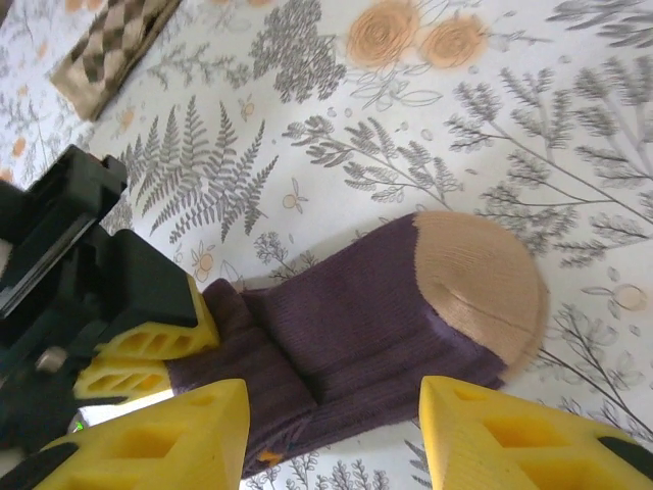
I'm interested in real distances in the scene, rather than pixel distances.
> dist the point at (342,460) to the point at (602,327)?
123 mm.
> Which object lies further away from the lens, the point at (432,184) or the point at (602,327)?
The point at (432,184).
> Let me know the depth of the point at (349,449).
182 mm.
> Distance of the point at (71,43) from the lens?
382 mm.
